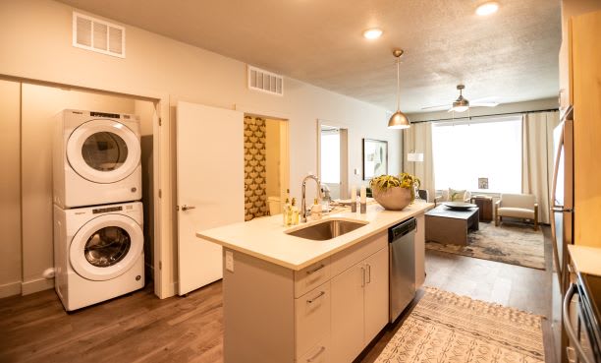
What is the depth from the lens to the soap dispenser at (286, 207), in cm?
209.2
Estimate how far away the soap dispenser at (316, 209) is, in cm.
226.0
